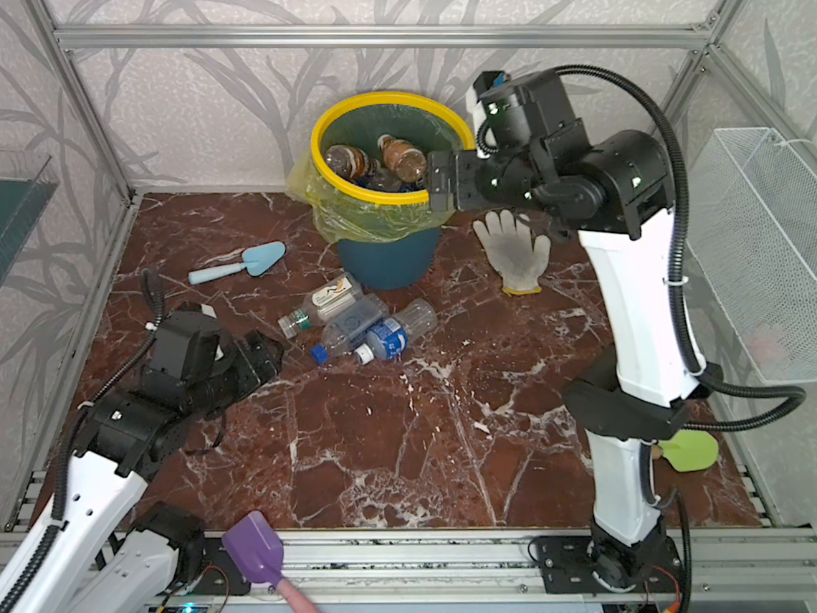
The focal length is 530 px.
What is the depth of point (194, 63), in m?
1.033
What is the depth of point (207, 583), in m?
0.730
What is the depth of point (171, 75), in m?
1.054
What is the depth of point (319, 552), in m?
0.776
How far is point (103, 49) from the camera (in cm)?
100.9
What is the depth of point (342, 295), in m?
0.990
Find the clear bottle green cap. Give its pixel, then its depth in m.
(345, 287), 0.989 m
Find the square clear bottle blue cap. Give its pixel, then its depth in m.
(339, 335), 0.941 m
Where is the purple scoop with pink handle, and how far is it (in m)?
(251, 543), 0.761 m
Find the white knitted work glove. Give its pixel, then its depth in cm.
(519, 258), 110.5 cm
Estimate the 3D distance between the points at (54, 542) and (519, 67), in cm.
103.3
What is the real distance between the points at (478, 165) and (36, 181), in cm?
61.3
